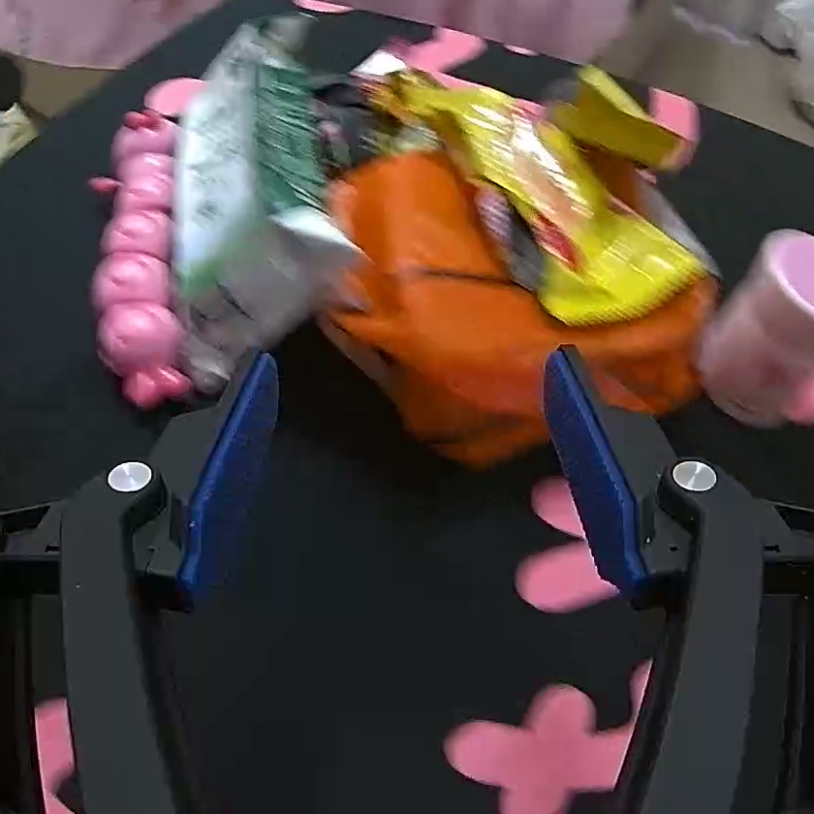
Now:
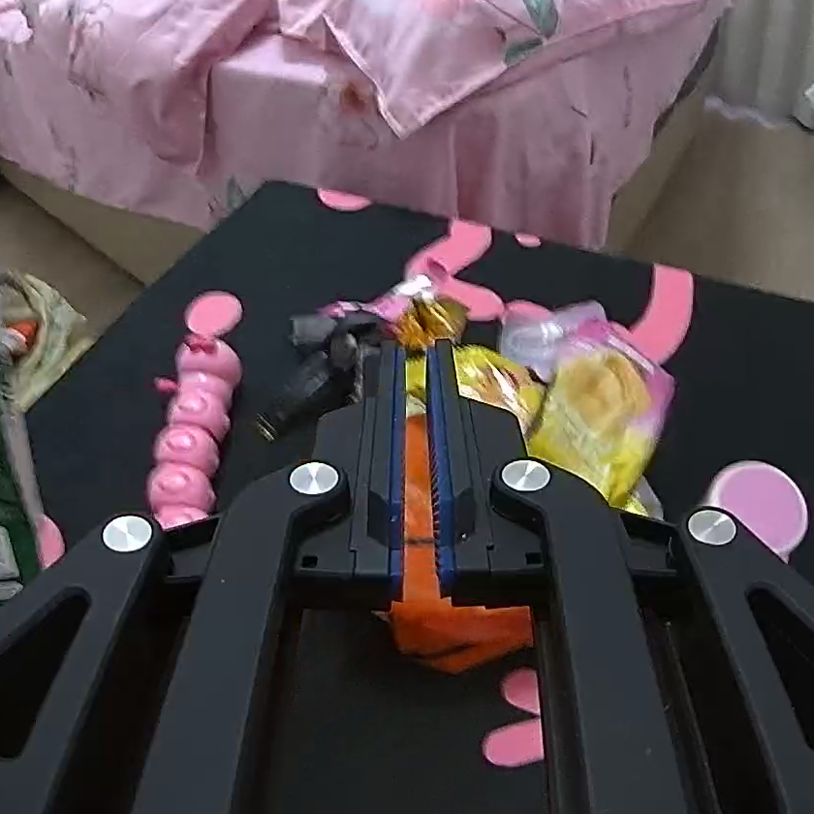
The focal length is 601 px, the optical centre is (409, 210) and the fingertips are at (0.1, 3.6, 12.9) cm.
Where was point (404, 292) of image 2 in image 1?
[392, 71]
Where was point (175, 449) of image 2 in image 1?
[130, 235]
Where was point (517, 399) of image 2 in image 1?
[538, 148]
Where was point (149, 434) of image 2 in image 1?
[99, 224]
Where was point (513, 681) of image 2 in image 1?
[545, 491]
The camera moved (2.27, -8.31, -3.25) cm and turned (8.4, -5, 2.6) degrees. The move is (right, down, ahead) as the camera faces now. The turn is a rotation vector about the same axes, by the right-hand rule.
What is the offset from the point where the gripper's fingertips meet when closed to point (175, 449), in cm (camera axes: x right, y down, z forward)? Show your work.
Same point in image 1: (130, 235)
Lens distortion: too large to triangulate
Depth by eye ~ 27.2 cm
Right of the camera ~ -11.9 cm
Down from the camera ~ 12.1 cm
Offset = (right, down, depth) - fingertips = (-11.9, 12.1, 27.2) - (0.1, 3.6, 12.9) = (-12.0, 8.5, 14.3) cm
Between the fingers? no
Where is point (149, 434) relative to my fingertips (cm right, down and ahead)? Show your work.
Same point in image 1: (99, 224)
Lens distortion: too large to triangulate
Depth by eye ~ 30.4 cm
Right of the camera ~ -14.9 cm
Down from the camera ~ 12.8 cm
Offset = (right, down, depth) - fingertips = (-14.9, 12.8, 30.4) - (0.1, 3.6, 12.9) = (-15.0, 9.2, 17.5) cm
Between the fingers? no
